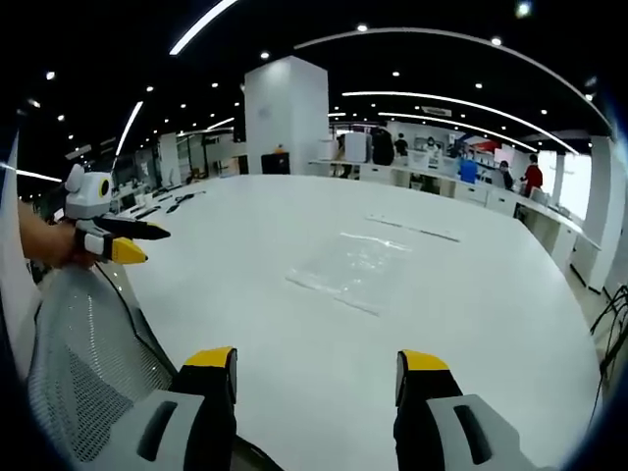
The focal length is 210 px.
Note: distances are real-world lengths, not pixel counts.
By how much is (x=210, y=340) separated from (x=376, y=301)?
0.24m

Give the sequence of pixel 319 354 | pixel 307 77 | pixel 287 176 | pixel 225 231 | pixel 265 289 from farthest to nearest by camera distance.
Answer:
1. pixel 307 77
2. pixel 287 176
3. pixel 225 231
4. pixel 265 289
5. pixel 319 354

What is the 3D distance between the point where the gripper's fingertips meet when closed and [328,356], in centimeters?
10.4

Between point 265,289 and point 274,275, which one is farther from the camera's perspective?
point 274,275

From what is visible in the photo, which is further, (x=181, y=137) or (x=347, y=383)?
(x=181, y=137)

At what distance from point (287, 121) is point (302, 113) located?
0.30 meters

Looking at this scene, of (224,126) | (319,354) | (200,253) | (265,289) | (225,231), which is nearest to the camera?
(319,354)

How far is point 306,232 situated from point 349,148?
245.0 cm

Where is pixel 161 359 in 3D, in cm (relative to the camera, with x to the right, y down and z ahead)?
(-19.9, 13.8, 18.6)

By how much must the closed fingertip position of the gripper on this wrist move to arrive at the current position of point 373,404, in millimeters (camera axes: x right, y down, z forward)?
(45, 91, 28)

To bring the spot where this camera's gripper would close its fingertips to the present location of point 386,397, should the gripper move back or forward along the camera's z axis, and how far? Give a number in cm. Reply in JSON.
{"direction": "forward", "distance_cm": 3.2}

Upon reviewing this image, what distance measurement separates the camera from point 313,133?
117.14 inches

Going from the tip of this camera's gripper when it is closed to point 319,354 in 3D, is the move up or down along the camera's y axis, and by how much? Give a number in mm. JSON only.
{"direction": "down", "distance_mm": 59}

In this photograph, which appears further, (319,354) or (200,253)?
(200,253)

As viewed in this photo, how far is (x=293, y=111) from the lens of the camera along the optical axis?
8.283ft

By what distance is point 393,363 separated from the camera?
0.20 meters

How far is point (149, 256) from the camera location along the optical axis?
0.42 meters

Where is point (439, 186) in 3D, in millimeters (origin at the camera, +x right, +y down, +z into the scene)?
(3063, -1643, 4270)

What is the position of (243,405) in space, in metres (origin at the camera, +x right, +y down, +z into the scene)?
(-0.070, 0.149, 0.154)

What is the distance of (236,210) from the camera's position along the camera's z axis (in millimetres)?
700

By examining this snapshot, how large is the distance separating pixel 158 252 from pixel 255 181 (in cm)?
98.0

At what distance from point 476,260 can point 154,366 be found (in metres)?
0.62

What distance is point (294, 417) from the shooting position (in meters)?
0.15

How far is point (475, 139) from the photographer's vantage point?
13.231 ft

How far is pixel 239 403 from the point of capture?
0.508ft

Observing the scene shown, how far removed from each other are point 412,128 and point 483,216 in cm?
625.1

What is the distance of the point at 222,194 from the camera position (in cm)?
97.4
